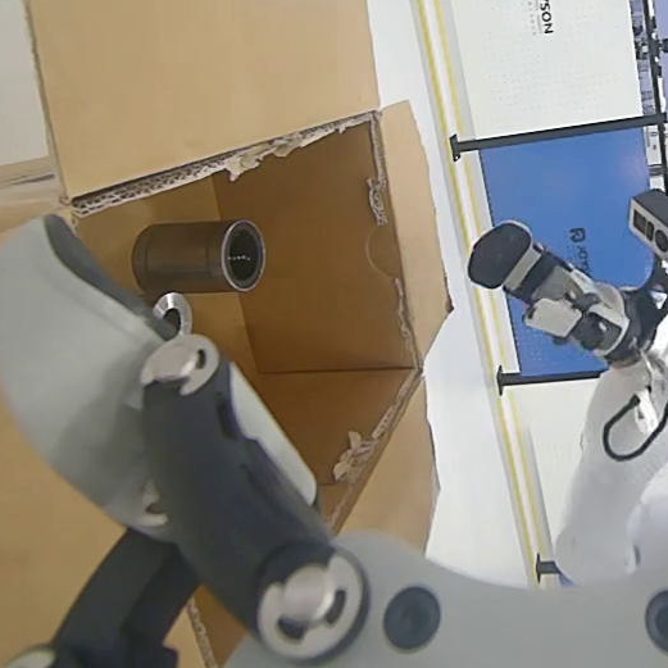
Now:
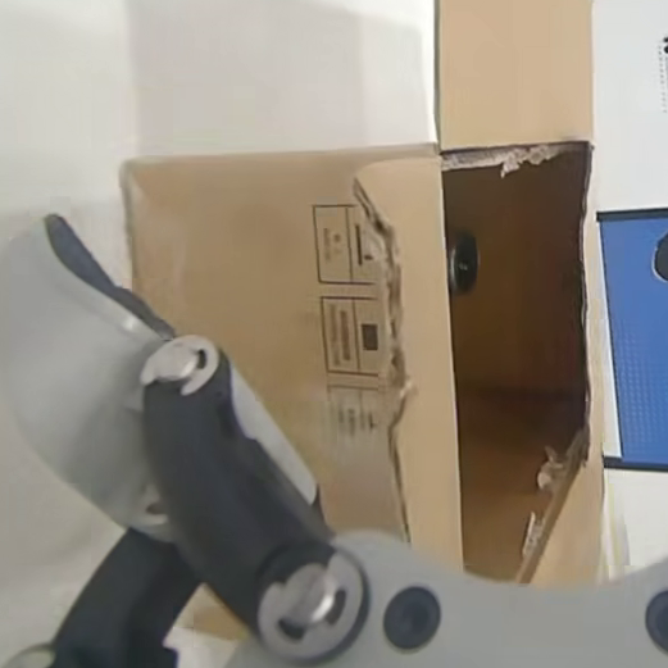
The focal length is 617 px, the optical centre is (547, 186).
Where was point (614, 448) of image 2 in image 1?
[511, 362]
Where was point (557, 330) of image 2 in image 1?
[365, 305]
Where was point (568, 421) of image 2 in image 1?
[379, 397]
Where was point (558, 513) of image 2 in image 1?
[349, 503]
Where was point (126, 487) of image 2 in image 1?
on the gripper
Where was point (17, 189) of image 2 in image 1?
out of view
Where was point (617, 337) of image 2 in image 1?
hidden
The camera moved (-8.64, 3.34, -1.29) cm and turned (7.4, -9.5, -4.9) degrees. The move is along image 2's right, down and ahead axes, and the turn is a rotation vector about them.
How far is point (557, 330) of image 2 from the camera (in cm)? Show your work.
Match in image 1: (365, 305)
Lens distortion: small
Corrected for the turn = (365, 305) rotated by (-7.4, 9.5, 4.9) degrees = (455, 373)
Parallax in x = 455 - 557 = -102 px
Pixels from centre = 455 - 547 = -92 px
Depth = (focal length * move right - pixels from centre * move ahead) / parallax = (617 * (-8.64) - (-92) * (-1.29)) / (-102) = (-5330.88 - 118.68) / (-102) = -5449.56 / (-102) = 53.4 cm
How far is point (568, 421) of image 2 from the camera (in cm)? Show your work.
Match in image 1: (379, 397)
Lens distortion: small
Corrected for the turn = (379, 397) rotated by (-7.4, 9.5, 4.9) degrees = (458, 470)
Parallax in x = 458 - 568 = -110 px
Pixels from centre = 458 - 547 = -89 px
Depth = (focal length * move right - pixels from centre * move ahead) / parallax = (617 * (-8.64) - (-89) * (-1.29)) / (-110) = (-5330.88 - 114.81) / (-110) = -5445.69 / (-110) = 49.5 cm
